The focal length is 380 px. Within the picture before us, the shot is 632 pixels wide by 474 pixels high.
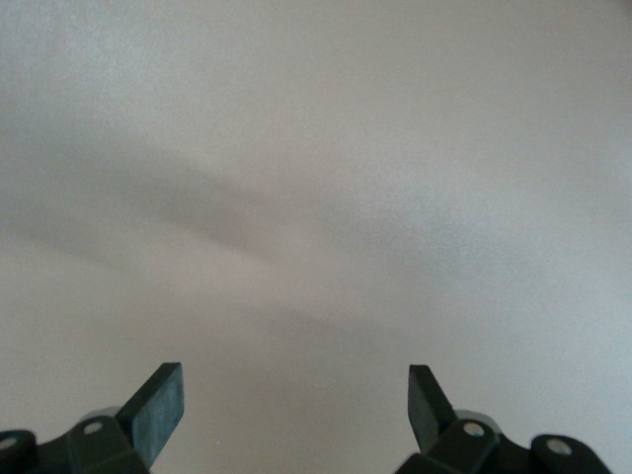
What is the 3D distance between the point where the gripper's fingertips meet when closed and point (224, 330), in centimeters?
10.9

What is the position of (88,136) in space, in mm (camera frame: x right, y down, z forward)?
(-130, -59, 213)

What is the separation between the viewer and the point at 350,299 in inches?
10.51

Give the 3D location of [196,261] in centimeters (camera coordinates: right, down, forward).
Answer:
(-7.8, 1.3, 24.3)

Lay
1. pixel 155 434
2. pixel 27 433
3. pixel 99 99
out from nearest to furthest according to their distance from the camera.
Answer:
pixel 27 433 → pixel 155 434 → pixel 99 99

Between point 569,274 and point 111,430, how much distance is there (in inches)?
12.26

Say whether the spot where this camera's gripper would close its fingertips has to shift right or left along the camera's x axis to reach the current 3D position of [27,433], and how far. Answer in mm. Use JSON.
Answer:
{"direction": "left", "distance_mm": 68}

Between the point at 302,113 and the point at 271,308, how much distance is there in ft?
0.421

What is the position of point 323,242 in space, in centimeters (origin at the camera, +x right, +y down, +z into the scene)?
(0.3, 0.1, 25.2)

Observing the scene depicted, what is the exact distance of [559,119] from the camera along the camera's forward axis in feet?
0.833

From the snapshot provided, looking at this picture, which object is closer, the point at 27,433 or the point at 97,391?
the point at 27,433

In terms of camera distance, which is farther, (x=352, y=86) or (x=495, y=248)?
(x=495, y=248)

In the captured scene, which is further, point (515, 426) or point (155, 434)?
point (515, 426)

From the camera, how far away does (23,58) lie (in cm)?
19.8

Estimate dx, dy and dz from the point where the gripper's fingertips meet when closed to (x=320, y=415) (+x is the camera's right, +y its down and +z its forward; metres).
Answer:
(0.011, 0.071, 0.127)

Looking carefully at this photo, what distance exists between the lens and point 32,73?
0.201 metres

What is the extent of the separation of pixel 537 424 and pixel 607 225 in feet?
0.586

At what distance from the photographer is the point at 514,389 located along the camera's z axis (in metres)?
0.314

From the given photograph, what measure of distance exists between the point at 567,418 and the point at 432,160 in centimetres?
26.7

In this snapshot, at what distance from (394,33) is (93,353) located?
0.276 metres

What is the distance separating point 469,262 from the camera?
27.4cm

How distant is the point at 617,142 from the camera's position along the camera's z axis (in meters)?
0.265

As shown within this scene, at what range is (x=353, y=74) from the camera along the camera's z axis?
0.226 meters

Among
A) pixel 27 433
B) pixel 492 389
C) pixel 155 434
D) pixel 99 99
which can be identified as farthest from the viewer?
pixel 492 389

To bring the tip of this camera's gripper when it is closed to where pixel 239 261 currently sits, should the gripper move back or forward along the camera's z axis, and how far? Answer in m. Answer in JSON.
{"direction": "forward", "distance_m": 0.083}

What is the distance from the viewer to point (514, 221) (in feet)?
0.886

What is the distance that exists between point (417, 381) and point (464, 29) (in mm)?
207
